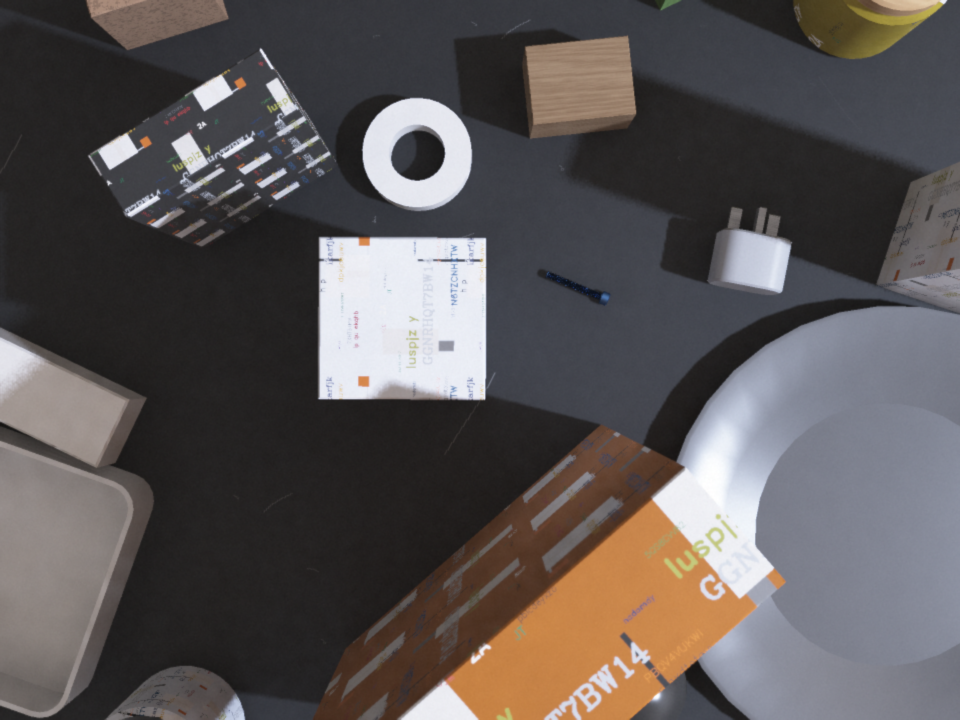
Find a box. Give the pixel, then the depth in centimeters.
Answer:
(563, 601), 44.5 centimeters

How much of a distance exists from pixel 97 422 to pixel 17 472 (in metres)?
0.074

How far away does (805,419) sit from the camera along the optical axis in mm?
749

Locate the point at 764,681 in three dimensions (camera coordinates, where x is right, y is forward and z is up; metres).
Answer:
(0.162, 0.739, -0.183)

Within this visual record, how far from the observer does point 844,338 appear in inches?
29.04

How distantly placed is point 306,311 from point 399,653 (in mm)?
248

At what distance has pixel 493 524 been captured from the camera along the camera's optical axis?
0.730 metres

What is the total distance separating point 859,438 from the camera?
75.1 centimetres

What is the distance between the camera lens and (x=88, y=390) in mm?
715

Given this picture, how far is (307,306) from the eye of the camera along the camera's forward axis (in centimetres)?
75.5

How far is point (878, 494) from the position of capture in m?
0.751

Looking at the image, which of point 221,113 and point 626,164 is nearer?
point 221,113

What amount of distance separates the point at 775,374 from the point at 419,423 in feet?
0.674

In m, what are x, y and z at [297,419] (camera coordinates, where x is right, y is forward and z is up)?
(-0.106, 0.755, -0.034)

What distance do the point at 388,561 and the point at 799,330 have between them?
0.269 m

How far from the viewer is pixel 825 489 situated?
75.1 cm

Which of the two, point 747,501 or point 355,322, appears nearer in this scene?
point 355,322

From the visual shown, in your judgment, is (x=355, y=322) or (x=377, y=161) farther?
(x=377, y=161)
